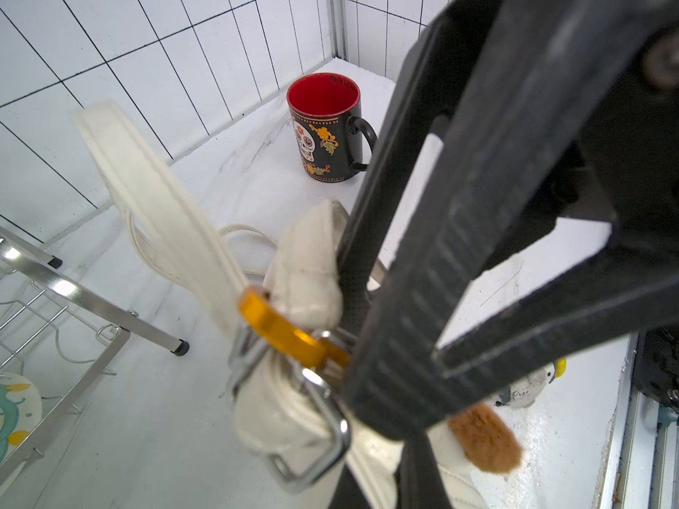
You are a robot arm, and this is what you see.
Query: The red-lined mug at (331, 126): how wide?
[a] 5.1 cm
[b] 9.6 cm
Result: [b]
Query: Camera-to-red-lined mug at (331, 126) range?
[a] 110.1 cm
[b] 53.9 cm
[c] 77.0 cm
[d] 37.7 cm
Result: [d]
